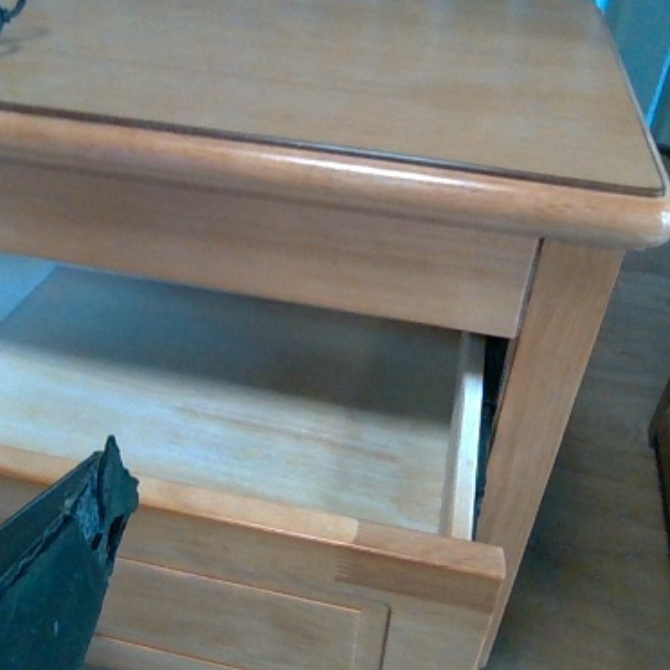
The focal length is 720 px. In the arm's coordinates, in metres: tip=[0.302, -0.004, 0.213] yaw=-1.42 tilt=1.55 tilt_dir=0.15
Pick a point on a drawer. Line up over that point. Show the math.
Drawer: at (305, 571)
Where the gripper would land: (377, 664)
Gap right in the image ≈ -0.018 m
Gap up in the image ≈ 0.110 m
Image right, in the arm's axes = (cos(yaw), sin(yaw)) = (cos(-1.42), sin(-1.42)) = (0.150, -0.989)
Image up, in the arm's axes = (-sin(yaw), cos(yaw)) = (0.989, 0.150)
Move = gap right * image right + gap up * image up = -0.018 * (0.150, -0.989) + 0.110 * (0.989, 0.150) = (0.106, 0.034) m
Goal = tip + move = (0.302, -0.004) + (0.106, 0.034) = (0.408, 0.030) m
Distance to move = sqrt(0.106^2 + 0.034^2) = 0.111 m
Lined up before the move (within 0.02 m)? 0.111 >= 0.02, so no
